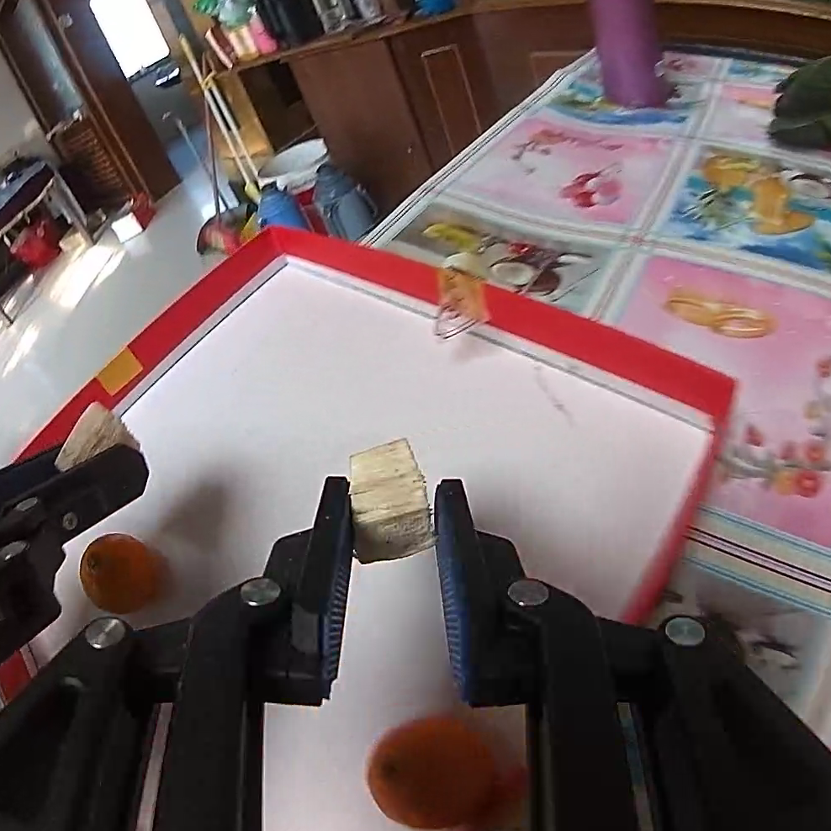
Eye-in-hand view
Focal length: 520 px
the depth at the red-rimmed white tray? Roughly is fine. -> 18 cm
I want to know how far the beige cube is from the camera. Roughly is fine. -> 11 cm
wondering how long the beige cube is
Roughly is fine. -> 3 cm
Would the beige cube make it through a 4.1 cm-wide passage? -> Yes
